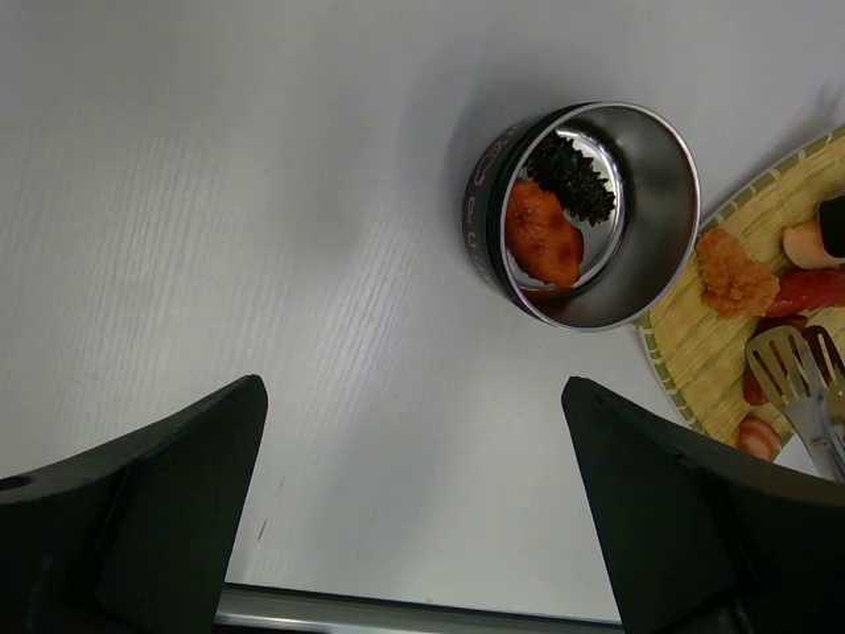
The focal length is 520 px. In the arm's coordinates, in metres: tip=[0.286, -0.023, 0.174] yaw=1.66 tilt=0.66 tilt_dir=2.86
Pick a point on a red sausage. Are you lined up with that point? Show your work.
Red sausage: pixel (806, 289)
Going straight down, the gripper lands at: (344, 285)
Offset right in the image ≈ 0.323 m
Offset up in the image ≈ -0.009 m
Image right, in the arm's axes = (cos(yaw), sin(yaw)) = (cos(1.66), sin(1.66)) = (-0.089, 0.996)
Image up, in the arm's axes = (-sin(yaw), cos(yaw)) = (-0.996, -0.089)
Move = offset right × image right + offset up × image up = 0.323 × (-0.089, 0.996) + (-0.009) × (-0.996, -0.089) = (-0.020, 0.323) m
Goal = tip + move = (0.286, -0.023) + (-0.020, 0.323) = (0.266, 0.300) m
Length of the move = √((-0.020)² + 0.323²) = 0.324 m
Lined up (within 0.02 m)? 0.324 ≥ 0.02, so no
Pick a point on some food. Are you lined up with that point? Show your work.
Food: pixel (741, 284)
Going straight down, the gripper lands at: (344, 285)
Offset right in the image ≈ 0.254 m
Offset up in the image ≈ -0.002 m
Image right, in the arm's axes = (cos(yaw), sin(yaw)) = (cos(1.66), sin(1.66)) = (-0.089, 0.996)
Image up, in the arm's axes = (-sin(yaw), cos(yaw)) = (-0.996, -0.089)
Move = offset right × image right + offset up × image up = 0.254 × (-0.089, 0.996) + (-0.002) × (-0.996, -0.089) = (-0.021, 0.253) m
Goal = tip + move = (0.286, -0.023) + (-0.021, 0.253) = (0.265, 0.230) m
Length of the move = √((-0.021)² + 0.253²) = 0.254 m
Lined up (within 0.02 m)? 0.254 ≥ 0.02, so no
